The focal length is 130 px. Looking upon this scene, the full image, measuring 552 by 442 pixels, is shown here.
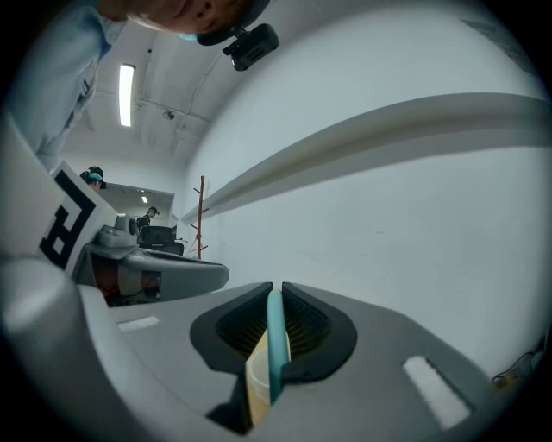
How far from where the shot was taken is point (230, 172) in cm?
93.9

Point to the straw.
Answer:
(273, 344)

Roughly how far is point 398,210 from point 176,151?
4033 millimetres

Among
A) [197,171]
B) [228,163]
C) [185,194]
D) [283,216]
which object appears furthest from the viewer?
[185,194]

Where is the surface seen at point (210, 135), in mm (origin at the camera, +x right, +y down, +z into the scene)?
(-1036, -1294, 1673)

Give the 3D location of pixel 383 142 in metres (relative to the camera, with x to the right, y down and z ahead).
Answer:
(0.444, -0.319, 0.409)

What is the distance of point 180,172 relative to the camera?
9.602 ft

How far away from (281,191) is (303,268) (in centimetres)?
45.3

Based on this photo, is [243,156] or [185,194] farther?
[185,194]

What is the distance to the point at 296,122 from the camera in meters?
0.543

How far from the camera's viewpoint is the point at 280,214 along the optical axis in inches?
29.95

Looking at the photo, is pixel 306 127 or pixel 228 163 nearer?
pixel 306 127

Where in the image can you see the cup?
(258,380)

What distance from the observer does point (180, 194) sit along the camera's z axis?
2873 mm

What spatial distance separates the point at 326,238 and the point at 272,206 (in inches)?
15.58

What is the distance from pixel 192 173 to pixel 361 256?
2.731m

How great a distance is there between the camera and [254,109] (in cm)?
85.1

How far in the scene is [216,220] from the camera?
1400 millimetres

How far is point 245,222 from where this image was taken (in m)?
0.999
